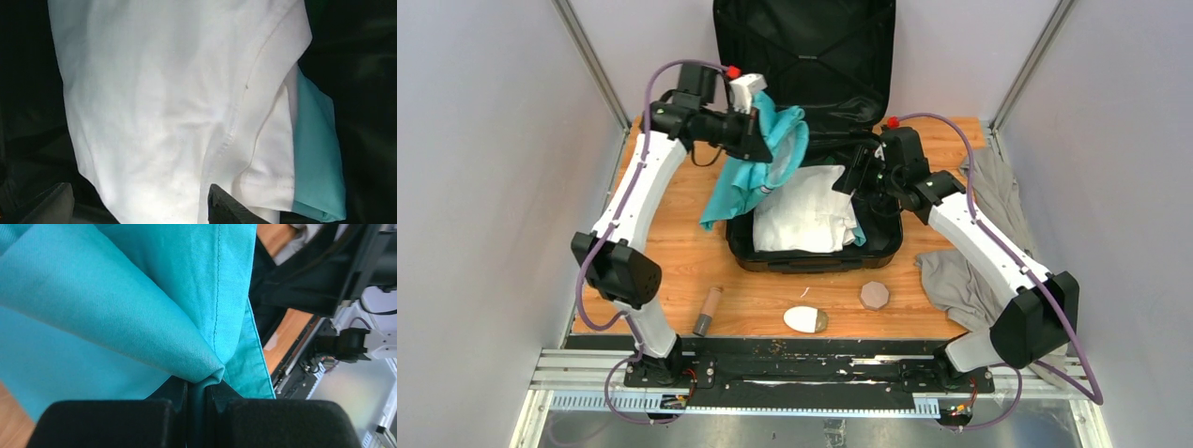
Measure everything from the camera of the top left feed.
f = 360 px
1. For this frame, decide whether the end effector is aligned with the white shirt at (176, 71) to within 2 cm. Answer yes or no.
No
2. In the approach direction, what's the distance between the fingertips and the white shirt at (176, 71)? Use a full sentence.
Along the tool axis, the white shirt at (176, 71) sits beyond the tool tip by 0.123 m.
